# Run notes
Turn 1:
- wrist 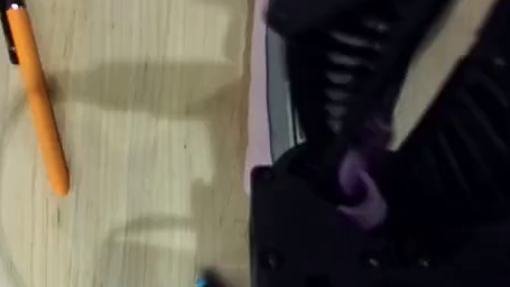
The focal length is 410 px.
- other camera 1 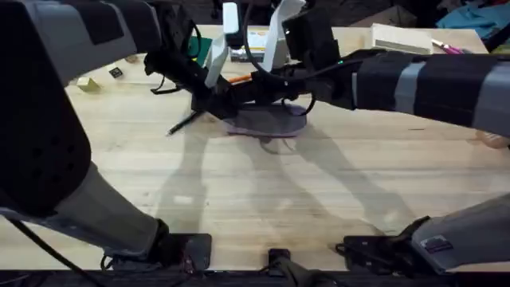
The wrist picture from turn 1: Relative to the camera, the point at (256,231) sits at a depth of 14 cm.
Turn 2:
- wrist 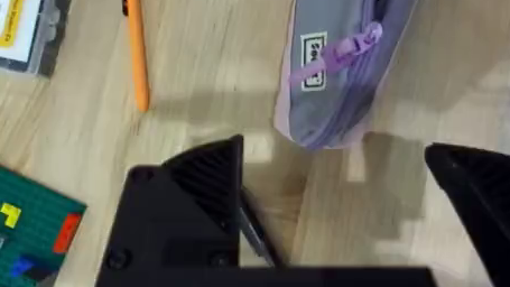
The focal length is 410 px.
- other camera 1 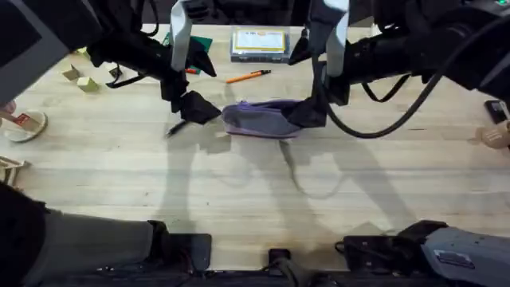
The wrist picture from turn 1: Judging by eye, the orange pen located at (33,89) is 24 cm from the camera.
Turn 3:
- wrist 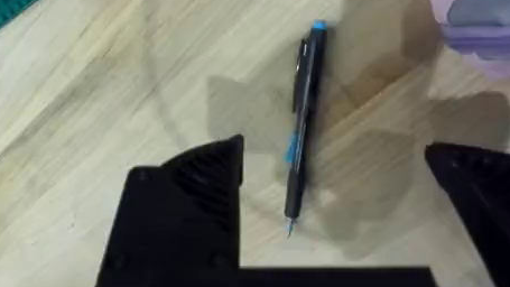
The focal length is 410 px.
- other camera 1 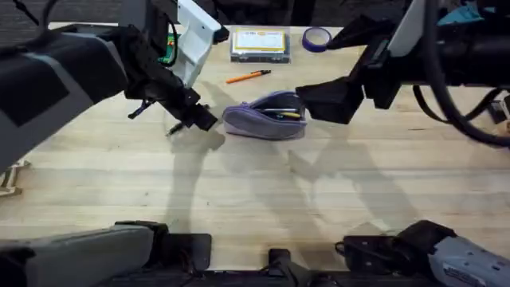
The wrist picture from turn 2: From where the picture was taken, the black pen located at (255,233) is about 33 cm away.
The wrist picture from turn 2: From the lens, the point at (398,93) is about 33 cm away.
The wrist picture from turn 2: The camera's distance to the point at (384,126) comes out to 33 cm.
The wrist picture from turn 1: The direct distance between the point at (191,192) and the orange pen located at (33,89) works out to 11 cm.
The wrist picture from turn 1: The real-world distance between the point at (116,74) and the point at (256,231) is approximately 16 cm.
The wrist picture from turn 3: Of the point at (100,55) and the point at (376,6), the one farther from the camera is the point at (100,55).
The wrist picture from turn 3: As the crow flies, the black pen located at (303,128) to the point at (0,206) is 26 cm.
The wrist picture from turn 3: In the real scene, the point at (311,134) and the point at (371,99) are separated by 4 cm, point to point.
